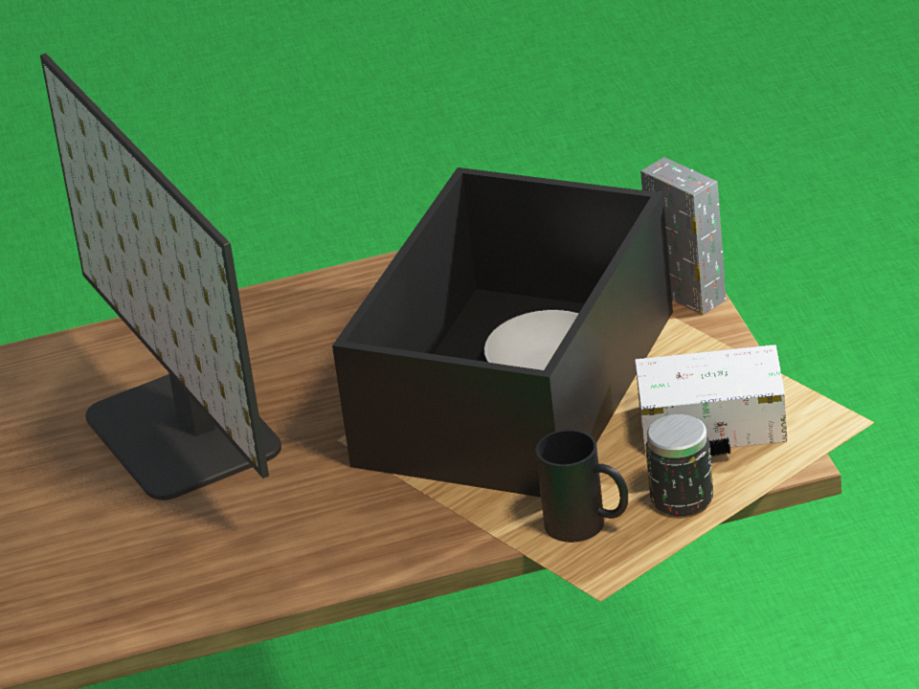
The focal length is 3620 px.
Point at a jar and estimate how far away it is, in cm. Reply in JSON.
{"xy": [679, 465], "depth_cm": 395.0}
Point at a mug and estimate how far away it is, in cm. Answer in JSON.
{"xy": [574, 486], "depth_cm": 393.5}
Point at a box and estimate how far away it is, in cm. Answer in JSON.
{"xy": [690, 233], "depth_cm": 425.6}
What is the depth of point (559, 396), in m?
3.985
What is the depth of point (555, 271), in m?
4.341
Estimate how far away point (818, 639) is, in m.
4.908
